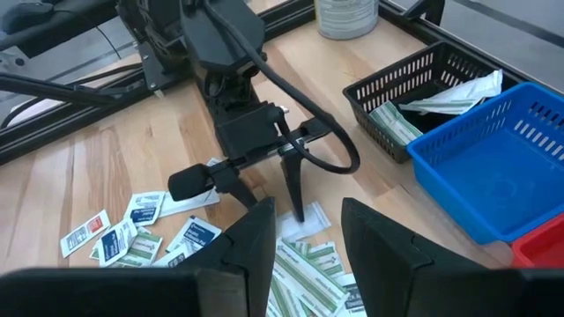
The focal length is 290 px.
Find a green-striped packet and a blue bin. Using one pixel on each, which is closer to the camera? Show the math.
Green-striped packet: at (310, 284), depth ~ 27.4 cm
Blue bin: at (488, 158), depth ~ 30.8 cm
Comparison: 27.4 < 30.8
Closer: green-striped packet
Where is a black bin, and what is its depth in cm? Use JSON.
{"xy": [439, 67], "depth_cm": 37.4}
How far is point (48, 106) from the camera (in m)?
0.540
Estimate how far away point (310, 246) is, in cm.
29.6
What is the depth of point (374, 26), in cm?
48.9
